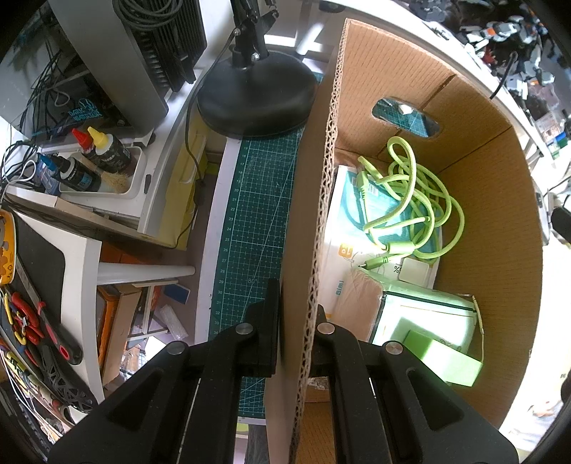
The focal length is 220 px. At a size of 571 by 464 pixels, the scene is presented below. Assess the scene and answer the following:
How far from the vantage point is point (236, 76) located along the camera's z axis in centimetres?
22.1

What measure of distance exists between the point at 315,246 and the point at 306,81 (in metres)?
0.270

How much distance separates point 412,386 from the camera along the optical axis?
51 millimetres

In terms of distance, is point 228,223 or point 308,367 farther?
point 228,223

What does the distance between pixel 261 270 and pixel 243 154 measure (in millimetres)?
134

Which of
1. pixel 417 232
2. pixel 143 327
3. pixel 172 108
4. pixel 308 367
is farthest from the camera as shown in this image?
pixel 143 327

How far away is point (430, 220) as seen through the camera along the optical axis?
18.9 cm

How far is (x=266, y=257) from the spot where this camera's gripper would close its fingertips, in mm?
96

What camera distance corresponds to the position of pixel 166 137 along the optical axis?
31.2 cm

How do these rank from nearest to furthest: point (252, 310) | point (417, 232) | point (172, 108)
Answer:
1. point (252, 310)
2. point (417, 232)
3. point (172, 108)

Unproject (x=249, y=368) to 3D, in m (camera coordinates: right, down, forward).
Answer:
(-0.012, 0.047, 0.067)

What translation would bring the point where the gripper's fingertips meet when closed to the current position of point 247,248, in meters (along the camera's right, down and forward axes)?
(-0.037, -0.022, 0.092)

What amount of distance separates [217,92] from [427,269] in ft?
1.099

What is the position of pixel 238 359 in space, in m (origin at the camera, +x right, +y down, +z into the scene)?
(-0.016, 0.044, 0.067)

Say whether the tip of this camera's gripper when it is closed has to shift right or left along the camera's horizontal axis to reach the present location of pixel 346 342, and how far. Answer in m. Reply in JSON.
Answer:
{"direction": "right", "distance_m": 0.023}

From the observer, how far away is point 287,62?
236 mm

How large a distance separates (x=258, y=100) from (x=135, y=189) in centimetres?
23.7

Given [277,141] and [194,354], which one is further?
[277,141]

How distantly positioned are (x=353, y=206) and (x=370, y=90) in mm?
124

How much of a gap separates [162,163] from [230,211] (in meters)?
0.196

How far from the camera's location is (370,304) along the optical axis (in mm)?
137

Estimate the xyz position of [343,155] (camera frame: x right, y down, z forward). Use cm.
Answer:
(7.1, -9.5, 24.1)

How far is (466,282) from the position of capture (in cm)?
17.1

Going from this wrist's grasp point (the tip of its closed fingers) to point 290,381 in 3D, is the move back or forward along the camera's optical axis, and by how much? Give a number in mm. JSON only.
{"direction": "back", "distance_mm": 61}

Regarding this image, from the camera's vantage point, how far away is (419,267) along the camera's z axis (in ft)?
0.713

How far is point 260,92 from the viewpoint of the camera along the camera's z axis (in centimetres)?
22.4

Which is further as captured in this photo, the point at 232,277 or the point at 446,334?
the point at 232,277
